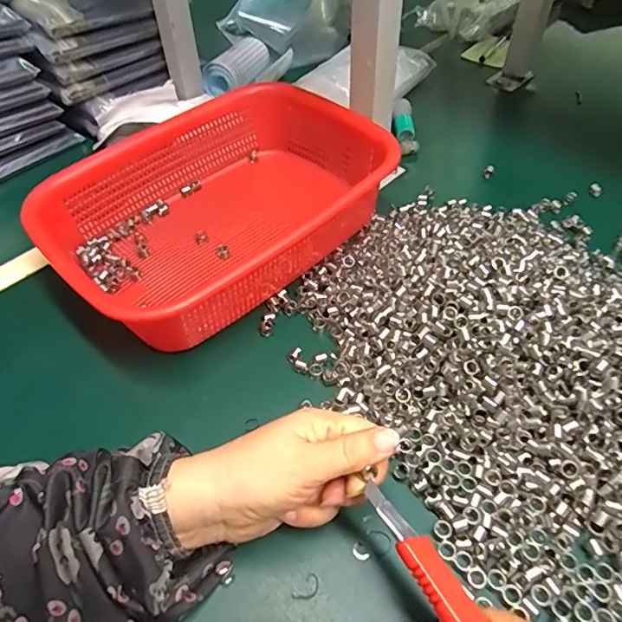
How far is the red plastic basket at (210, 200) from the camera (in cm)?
43.9
